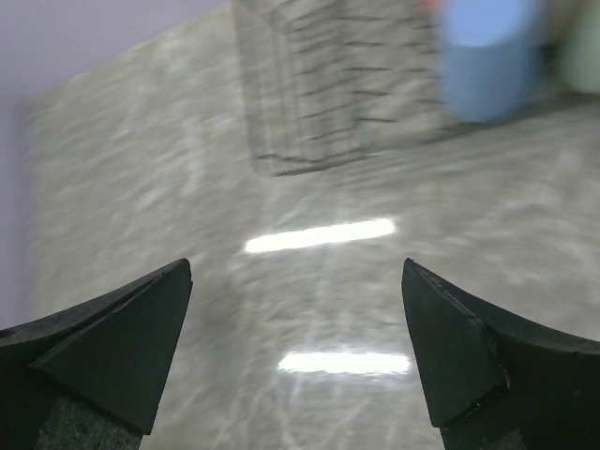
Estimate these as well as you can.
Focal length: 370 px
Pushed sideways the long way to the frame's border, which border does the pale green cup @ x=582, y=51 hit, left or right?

Left.

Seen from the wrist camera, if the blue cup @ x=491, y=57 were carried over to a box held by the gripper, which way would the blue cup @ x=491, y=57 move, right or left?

Left.

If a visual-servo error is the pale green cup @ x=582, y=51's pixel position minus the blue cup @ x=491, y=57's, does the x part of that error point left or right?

Right.

